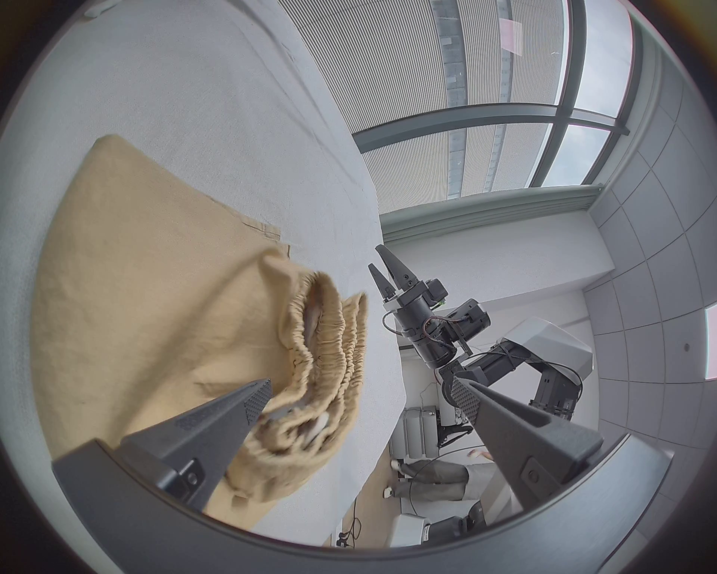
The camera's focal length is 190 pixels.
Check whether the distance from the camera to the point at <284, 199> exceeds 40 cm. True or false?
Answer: False
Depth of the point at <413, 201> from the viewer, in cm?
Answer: 157.3 cm
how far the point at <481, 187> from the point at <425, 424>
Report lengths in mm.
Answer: 2572 mm
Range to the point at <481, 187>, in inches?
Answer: 55.3 in
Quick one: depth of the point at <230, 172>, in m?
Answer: 0.160 m
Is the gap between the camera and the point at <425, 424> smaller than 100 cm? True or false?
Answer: False
